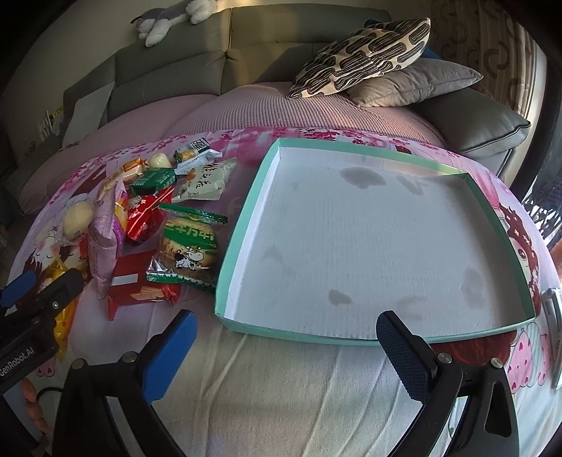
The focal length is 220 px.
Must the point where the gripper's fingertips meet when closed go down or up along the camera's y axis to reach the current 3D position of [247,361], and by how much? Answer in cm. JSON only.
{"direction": "down", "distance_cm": 3.9}

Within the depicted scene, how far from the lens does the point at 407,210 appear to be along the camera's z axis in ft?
0.695

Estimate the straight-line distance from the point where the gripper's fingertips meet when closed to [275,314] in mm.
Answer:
24

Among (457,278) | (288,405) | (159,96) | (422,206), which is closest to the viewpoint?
(288,405)

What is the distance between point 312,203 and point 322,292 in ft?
0.327

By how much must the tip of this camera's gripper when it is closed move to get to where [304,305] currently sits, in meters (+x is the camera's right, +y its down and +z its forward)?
(0.013, 0.005, 0.024)

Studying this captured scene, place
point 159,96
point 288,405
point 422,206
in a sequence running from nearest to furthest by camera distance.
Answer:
point 288,405 → point 422,206 → point 159,96

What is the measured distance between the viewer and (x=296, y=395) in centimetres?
11.4

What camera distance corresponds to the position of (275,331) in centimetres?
12.2

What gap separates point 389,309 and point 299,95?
20.09 inches

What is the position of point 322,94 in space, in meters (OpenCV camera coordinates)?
(0.092, -0.380, 0.428)

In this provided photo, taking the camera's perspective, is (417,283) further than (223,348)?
Yes

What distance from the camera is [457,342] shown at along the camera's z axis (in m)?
0.121

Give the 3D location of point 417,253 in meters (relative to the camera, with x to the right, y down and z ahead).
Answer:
(0.124, 0.005, 0.176)

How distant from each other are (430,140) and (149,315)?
1.938 feet

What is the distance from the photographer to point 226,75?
28.00 inches

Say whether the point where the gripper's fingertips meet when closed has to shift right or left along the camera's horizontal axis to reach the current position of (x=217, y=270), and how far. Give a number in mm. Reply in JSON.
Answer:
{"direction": "left", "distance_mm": 53}

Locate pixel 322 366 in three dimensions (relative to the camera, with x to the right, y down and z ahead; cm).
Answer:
(2.5, 7.8, 12.6)

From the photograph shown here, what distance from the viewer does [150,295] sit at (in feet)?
0.474

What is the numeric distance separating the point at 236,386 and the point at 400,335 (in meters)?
0.105

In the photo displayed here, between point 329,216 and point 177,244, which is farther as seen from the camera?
point 329,216

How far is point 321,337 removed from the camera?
123mm

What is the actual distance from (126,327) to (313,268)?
6.68 inches

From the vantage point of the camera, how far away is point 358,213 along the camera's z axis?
0.685 ft

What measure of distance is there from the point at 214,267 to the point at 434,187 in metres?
0.292

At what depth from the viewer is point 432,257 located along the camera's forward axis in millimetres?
172

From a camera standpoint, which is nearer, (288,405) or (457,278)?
(288,405)
